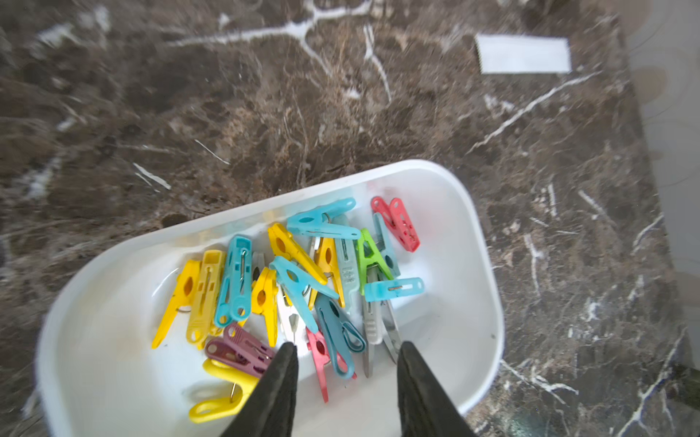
How far is the red clothespin at (392, 211) from the tool's pointing line, up or down, in the wrist camera image in cm? To bring the jaws onto the red clothespin at (392, 211) vertically in the wrist view, the gripper should travel 0.4 centimeters up.
by how far is the white paper strip above or below the gripper axis in the wrist cam image
I need it in cm. The gripper's vertical error to the white paper strip, expressed in its own frame, is 12.1 centimeters up.
Lateral offset direction of the white storage box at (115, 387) relative to the TCP: left or right? In this image, the white storage box sits on the gripper's left.
Left or right: where is the red clothespin at (392, 211) relative to the jaws? With respect to the fingers, the red clothespin at (392, 211) is located on the right.
What direction, left or right, puts the gripper in line with the white paper strip? Relative to the gripper, the white paper strip is on the right.
